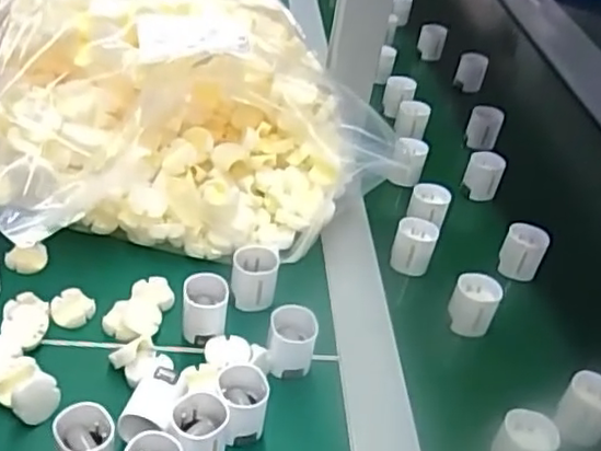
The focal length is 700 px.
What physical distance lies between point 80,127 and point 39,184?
0.195ft

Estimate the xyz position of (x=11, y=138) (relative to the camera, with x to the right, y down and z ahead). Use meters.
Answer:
(-0.195, -0.059, 0.461)

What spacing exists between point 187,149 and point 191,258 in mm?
82

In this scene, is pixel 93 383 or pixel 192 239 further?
pixel 192 239

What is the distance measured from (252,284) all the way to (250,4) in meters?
0.234

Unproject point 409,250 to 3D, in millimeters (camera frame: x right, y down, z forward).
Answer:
(83, 19, 535)

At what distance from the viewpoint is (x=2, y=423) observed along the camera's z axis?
1.238 ft

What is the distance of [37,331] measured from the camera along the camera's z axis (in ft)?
1.378

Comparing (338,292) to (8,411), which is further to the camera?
(338,292)

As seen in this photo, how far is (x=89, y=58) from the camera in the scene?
19.42 inches

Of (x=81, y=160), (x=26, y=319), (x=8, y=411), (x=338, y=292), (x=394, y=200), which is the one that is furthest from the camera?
(x=394, y=200)

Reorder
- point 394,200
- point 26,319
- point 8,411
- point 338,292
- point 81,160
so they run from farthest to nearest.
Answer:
1. point 394,200
2. point 338,292
3. point 81,160
4. point 26,319
5. point 8,411

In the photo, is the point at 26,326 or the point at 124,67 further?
the point at 124,67

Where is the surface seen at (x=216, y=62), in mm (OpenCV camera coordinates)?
(-60, -116, 493)

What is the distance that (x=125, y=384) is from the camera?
0.408 metres

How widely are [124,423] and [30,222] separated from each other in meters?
0.134

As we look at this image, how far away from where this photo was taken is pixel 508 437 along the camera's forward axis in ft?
1.350

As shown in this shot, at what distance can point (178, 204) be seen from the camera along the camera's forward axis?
493 millimetres

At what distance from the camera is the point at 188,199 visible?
0.493 metres

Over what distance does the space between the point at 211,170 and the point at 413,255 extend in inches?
6.55

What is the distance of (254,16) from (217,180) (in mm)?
136

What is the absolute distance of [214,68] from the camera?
495 millimetres

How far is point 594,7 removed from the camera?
1.232 m
